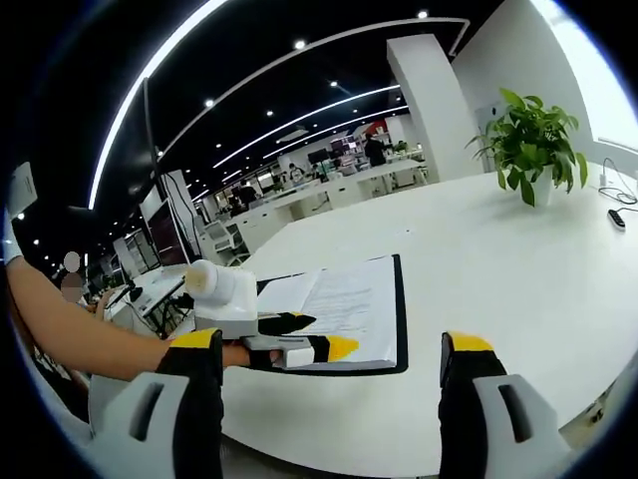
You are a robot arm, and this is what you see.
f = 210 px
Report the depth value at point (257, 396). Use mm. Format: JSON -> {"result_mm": 244}
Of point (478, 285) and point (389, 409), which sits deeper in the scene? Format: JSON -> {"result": "point (478, 285)"}
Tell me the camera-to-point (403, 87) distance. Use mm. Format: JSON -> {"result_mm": 2266}
